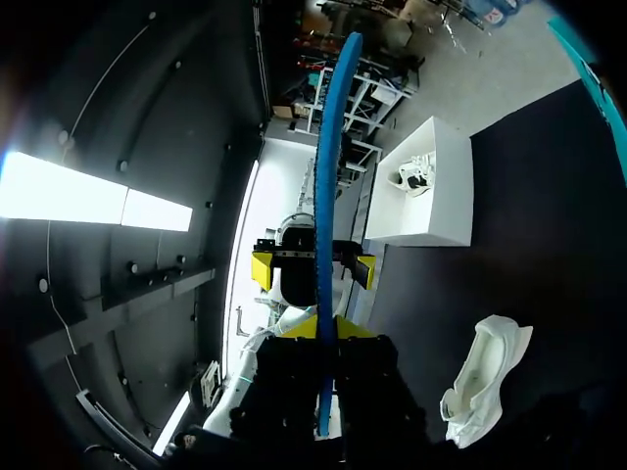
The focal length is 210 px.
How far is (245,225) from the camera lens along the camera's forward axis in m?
4.464

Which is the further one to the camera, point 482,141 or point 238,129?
point 238,129

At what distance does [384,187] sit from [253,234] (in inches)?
165.53

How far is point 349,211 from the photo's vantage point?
5.553ft

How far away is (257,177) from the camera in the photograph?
447.2 cm

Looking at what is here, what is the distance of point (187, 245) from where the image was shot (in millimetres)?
3505

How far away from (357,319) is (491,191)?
0.914 m

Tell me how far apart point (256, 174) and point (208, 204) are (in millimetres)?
1324

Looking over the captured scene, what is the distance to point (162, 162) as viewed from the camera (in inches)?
82.91

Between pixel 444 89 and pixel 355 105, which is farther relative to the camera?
pixel 355 105

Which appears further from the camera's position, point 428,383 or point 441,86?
point 441,86

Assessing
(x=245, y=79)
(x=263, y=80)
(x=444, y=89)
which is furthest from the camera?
(x=263, y=80)

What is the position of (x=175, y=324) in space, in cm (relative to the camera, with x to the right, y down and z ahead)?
(-319.9, 175.7, 318.2)

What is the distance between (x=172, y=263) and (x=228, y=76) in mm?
3570

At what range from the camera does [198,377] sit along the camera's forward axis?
314.1 cm

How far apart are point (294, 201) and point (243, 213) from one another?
3.999 feet

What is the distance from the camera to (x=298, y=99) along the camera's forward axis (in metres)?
3.110

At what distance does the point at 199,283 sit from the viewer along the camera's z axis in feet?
11.868

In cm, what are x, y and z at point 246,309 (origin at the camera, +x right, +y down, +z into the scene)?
(-195.0, 164.3, 444.3)

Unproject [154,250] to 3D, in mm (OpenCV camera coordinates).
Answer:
(-2698, 142, 2347)

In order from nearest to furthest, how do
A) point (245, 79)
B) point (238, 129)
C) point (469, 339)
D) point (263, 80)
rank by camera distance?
1. point (469, 339)
2. point (245, 79)
3. point (263, 80)
4. point (238, 129)

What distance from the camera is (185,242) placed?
340.2 cm

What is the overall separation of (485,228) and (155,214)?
2.181m
